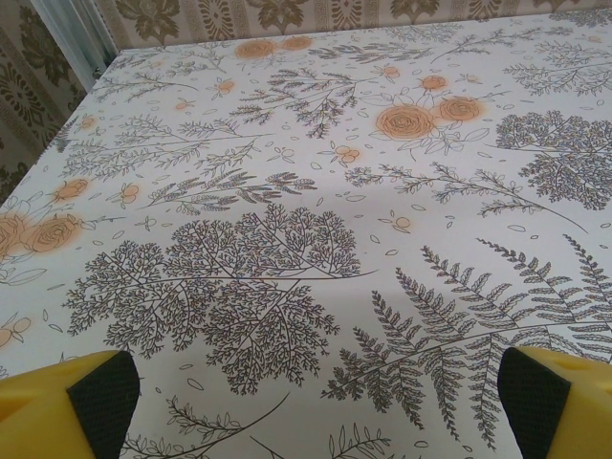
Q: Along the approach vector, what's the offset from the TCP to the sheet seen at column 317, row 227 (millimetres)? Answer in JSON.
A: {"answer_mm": 122}
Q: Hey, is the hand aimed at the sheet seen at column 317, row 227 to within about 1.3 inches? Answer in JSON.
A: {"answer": true}
